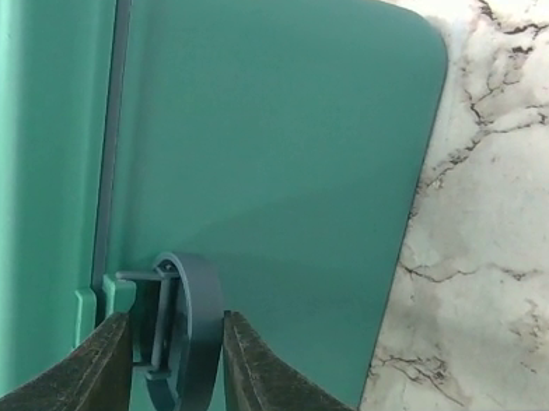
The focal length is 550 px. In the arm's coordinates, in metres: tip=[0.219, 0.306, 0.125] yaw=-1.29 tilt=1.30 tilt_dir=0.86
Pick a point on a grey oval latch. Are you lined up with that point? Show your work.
Grey oval latch: pixel (177, 312)
Going straight down, the gripper lands at: (177, 325)
Gap right in the image ≈ -0.001 m
Gap up in the image ≈ 0.003 m
Image right, in the arm's axes = (cos(yaw), sin(yaw)) = (cos(-1.29), sin(-1.29)) = (0.277, -0.961)
Image up, in the arm's axes = (-sin(yaw), cos(yaw)) = (0.961, 0.277)
Move = gap right · image right + gap up · image up = -0.001 · (0.277, -0.961) + 0.003 · (0.961, 0.277) = (0.003, 0.002) m
Goal = tip + move = (0.219, 0.306) + (0.003, 0.002) = (0.222, 0.308) m
Length of the move = √(0.003² + 0.002²) = 0.004 m
Lined up (within 0.02 m)? 0.004 < 0.02, so yes
